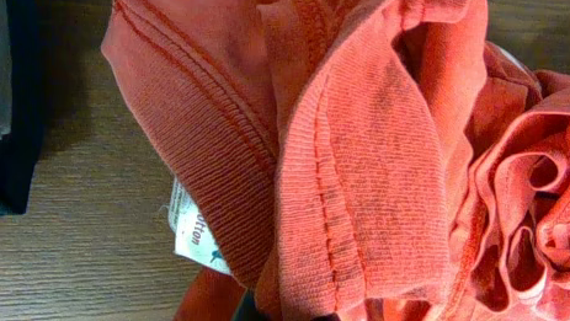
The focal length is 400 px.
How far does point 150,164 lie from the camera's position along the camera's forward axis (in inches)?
7.82

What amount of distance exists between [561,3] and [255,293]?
0.257 metres

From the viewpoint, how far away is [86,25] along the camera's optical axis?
0.609 feet

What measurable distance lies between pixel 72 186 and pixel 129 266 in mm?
49

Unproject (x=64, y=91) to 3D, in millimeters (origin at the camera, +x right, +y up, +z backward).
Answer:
(-104, 33, -188)

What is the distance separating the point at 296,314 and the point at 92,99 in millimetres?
161

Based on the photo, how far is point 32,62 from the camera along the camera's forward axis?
16.4cm

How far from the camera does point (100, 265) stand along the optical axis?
0.659 feet

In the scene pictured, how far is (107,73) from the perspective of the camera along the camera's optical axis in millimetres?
190

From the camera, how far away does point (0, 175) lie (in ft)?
0.506

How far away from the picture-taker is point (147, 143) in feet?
0.647

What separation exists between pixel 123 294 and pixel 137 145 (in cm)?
7.6

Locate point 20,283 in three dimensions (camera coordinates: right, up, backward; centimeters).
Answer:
(-12.8, -6.0, -19.5)

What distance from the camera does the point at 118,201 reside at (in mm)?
198

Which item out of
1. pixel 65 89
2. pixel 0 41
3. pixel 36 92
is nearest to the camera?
pixel 0 41

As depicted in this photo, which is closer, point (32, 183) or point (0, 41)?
point (0, 41)

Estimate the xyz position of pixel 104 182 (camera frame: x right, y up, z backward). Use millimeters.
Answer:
(-88, -11, -196)

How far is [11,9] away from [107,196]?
0.090 meters

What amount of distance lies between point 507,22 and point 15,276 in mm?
293

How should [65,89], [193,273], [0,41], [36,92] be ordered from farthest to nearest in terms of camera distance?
[193,273], [65,89], [36,92], [0,41]

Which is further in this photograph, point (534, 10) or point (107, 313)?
point (534, 10)

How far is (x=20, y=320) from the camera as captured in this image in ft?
0.647

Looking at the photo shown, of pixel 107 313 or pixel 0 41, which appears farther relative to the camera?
pixel 107 313
